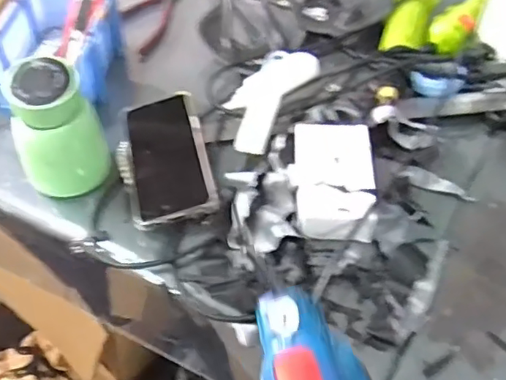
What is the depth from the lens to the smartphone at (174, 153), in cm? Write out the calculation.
Opposite edges: (147, 103), (179, 220)
Physical size across the view ≈ 12.0 cm
Size in the image = √((179 − 147)² + (220 − 103)²) = 121 px
Focal length ≈ 560 px
Depth = focal length × physical size ÷ size in the image = 560 × 12.0 ÷ 121 = 55.5 cm
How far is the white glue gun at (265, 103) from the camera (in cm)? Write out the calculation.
Opposite edges: (305, 52), (238, 151)
Physical size across the view ≈ 12.6 cm
Size in the image = √((305 − 238)² + (151 − 52)²) = 120 px
Depth = focal length × physical size ÷ size in the image = 560 × 12.6 ÷ 120 = 58.8 cm
